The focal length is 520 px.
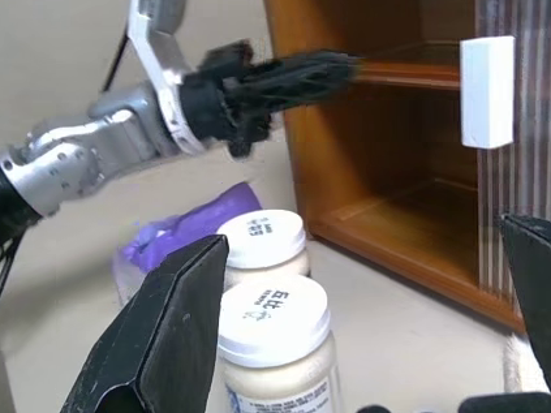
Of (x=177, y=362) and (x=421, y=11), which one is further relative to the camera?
(x=421, y=11)

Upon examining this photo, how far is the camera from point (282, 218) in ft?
1.01

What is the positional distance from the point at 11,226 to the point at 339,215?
0.27m

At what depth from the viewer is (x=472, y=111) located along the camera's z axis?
25.7cm

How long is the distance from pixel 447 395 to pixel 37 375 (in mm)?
250

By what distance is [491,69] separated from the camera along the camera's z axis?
24.4 cm

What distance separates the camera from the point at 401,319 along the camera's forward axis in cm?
35.4

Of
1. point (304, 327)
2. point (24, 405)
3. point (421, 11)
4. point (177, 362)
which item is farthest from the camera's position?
point (421, 11)

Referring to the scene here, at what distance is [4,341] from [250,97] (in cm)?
24.6

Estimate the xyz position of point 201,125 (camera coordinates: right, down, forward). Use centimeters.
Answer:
(-4.7, -5.2, 32.9)

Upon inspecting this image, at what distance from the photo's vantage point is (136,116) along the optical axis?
1.087ft

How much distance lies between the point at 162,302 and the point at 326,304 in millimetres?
148

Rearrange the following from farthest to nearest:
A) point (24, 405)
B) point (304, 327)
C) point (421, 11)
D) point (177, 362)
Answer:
1. point (421, 11)
2. point (24, 405)
3. point (304, 327)
4. point (177, 362)

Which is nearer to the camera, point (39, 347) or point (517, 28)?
point (517, 28)

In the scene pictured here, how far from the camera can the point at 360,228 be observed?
0.45 metres

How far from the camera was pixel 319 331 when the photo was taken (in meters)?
0.21

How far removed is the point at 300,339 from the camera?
0.665ft

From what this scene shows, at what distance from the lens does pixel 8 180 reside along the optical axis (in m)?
0.32

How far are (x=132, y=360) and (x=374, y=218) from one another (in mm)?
413

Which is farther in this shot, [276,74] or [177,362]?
[276,74]

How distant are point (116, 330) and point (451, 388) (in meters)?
0.26

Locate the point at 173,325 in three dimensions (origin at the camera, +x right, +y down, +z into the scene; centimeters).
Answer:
(-1.5, 1.8, 7.9)

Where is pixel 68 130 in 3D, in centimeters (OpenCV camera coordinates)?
(-12.9, -4.7, 32.5)
